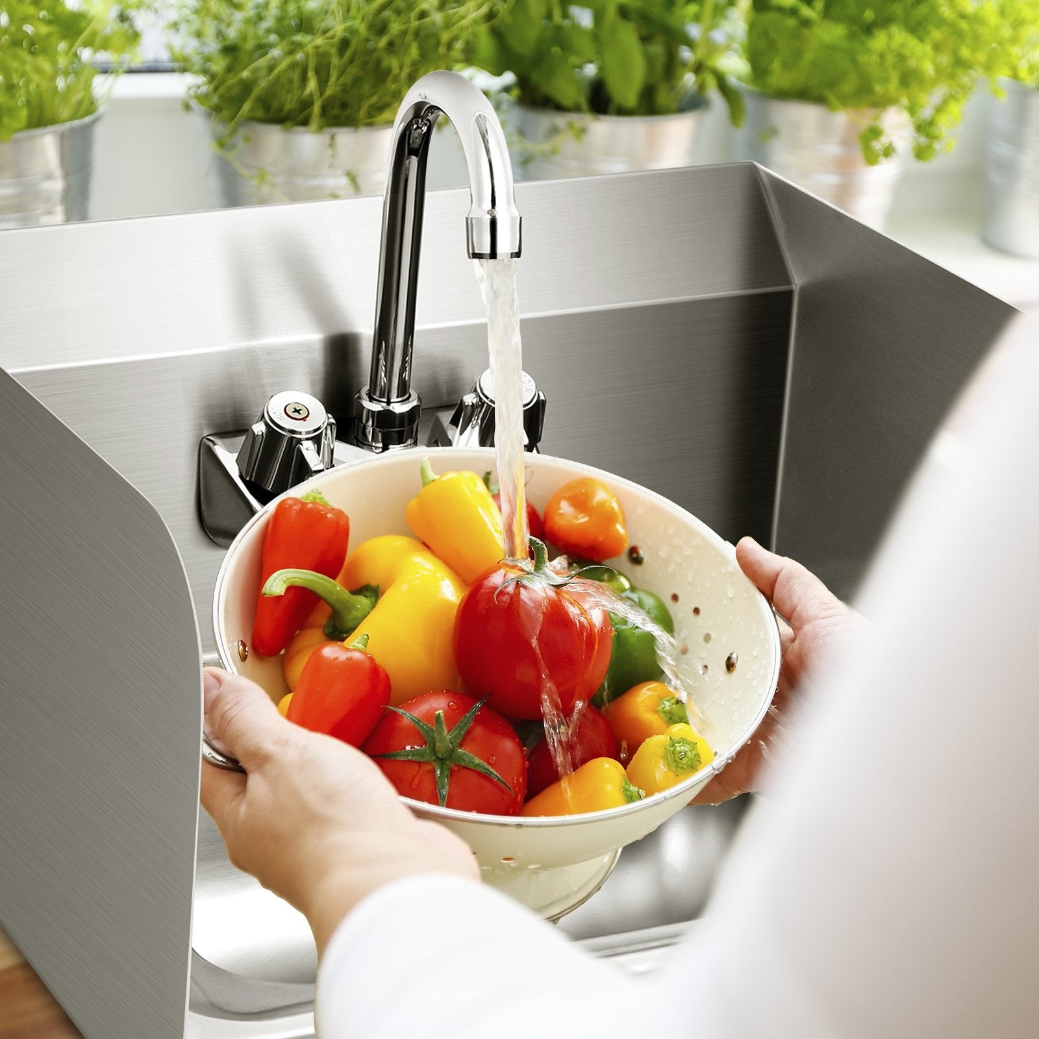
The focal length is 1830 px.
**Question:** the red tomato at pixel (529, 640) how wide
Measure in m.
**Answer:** 0.074

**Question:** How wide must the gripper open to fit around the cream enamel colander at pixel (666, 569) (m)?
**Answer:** 0.268

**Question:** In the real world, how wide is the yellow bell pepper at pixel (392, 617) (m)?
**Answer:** 0.080

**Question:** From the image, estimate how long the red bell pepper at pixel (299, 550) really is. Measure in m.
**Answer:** 0.082

